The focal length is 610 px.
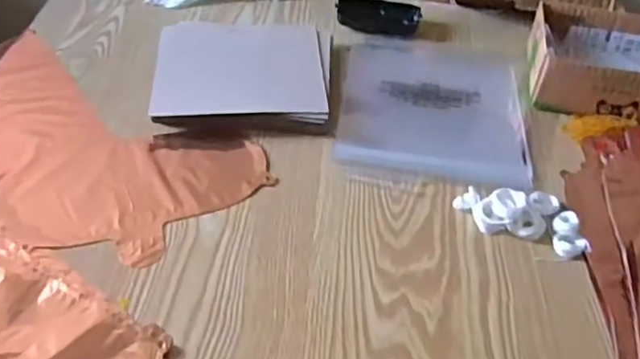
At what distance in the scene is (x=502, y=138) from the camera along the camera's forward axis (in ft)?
2.215

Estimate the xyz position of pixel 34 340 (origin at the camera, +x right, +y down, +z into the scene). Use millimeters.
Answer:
(-228, 126, 484)

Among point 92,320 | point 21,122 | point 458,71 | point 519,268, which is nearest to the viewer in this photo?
point 92,320

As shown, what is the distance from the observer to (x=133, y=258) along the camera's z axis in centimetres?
54.5

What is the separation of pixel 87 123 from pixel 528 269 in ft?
1.558

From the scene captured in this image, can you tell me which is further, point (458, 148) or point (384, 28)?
point (384, 28)

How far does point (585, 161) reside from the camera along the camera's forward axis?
2.158 feet

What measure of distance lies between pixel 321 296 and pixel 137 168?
9.23 inches

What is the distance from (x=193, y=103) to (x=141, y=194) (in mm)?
133

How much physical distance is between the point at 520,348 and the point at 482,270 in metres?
0.073

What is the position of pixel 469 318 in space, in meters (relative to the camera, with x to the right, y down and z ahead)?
(0.121, 0.113, 0.529)

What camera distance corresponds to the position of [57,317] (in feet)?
1.628

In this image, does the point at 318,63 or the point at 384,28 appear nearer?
the point at 318,63

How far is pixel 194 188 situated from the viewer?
60.3 centimetres

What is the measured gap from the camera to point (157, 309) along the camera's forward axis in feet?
1.679

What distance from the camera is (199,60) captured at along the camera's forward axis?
0.708 meters

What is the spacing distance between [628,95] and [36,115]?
2.153 feet

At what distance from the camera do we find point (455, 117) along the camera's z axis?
27.39 inches

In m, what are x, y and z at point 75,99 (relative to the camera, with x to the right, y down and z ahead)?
(-0.284, -0.094, 0.683)

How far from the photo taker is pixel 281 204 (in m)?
0.595

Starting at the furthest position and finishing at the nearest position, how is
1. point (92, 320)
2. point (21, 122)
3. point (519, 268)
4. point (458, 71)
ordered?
point (458, 71), point (21, 122), point (519, 268), point (92, 320)

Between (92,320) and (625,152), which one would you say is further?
(625,152)

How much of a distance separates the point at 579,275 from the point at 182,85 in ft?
1.466
